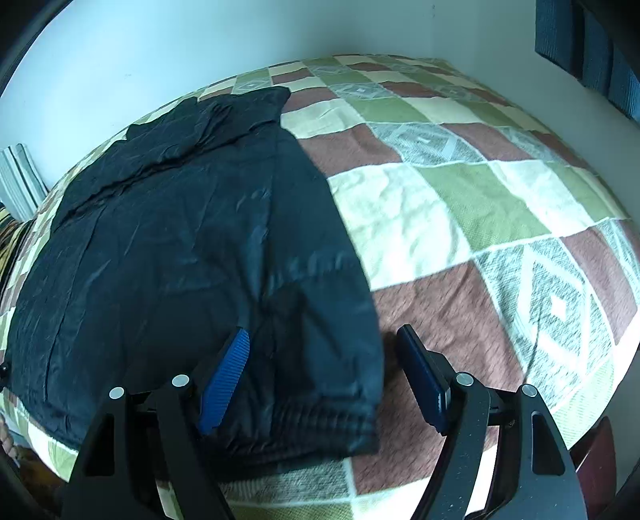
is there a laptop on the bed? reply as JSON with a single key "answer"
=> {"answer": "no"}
How far from the camera would you say the point at (368,67) is? In inches, please.
=> About 17.6 in from the camera.
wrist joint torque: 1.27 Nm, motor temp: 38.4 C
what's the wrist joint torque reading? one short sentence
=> The wrist joint torque reads 1.27 Nm.
Work out how far the jacket near (180,248) is from the camera's viewpoint. In inches, please.
=> Close to 6.2 in.
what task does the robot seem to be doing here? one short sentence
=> It seems to be folding or handling a dark garment on a bed.
If I'm looking through this camera, how far away is the point at (519,271)? In inches, please.
=> Estimated at 4.6 in.
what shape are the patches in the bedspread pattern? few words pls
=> Squares and rectangles
